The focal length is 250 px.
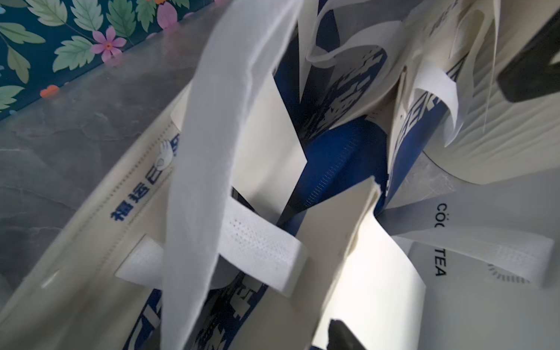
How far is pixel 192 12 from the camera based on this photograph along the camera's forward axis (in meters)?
0.518

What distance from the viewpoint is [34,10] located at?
345mm

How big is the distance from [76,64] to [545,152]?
705 mm

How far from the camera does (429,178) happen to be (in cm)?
43.5

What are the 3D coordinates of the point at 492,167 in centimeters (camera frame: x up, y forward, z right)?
(0.8, 39.9, 30.7)

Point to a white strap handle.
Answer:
(221, 160)

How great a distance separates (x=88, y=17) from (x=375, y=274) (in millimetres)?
534

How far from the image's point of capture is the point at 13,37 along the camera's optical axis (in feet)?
1.137

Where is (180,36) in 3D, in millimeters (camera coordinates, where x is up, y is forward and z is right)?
(254, 494, -199)

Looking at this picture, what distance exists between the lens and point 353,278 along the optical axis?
0.133 metres

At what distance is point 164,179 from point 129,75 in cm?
41.3

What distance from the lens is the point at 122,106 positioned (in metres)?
0.423

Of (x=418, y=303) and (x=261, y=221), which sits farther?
(x=418, y=303)

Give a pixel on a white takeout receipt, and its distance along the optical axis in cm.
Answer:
(375, 284), 14.8 cm

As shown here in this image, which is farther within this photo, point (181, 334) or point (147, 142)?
point (147, 142)

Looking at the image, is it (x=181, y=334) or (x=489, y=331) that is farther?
(x=489, y=331)

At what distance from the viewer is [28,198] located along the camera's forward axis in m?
0.349

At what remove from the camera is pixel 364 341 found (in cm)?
13.9

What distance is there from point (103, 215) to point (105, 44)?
46.7cm
